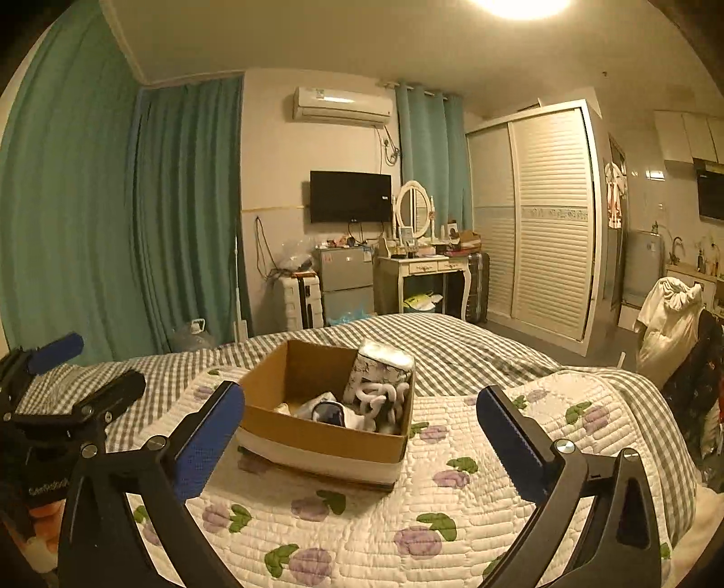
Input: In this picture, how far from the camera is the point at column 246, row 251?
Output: approx. 202.2 cm
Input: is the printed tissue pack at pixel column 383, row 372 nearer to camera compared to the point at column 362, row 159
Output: yes
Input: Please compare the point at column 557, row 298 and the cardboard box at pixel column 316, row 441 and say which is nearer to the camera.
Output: the cardboard box at pixel column 316, row 441
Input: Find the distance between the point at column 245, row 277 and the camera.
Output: approx. 205.4 cm
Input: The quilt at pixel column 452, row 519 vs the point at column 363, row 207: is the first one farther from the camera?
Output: no
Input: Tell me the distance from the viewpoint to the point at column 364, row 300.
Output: approx. 208.3 cm
